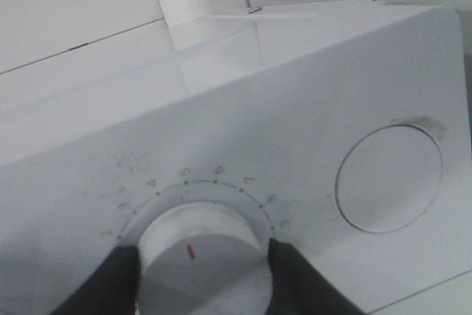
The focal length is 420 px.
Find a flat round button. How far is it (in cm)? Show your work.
Location: (389, 177)
Endpoints: (343, 216), (436, 141)
Span in the image = sqrt((436 - 343)^2 + (216 - 141)^2) = 119 px
True span: about 3.6 cm
Depth = focal length * true span / span in the image = 420 * 3.6 / 119 = 12.7 cm
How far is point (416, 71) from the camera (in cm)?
12.5
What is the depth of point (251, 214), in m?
0.129
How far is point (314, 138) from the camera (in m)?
0.125
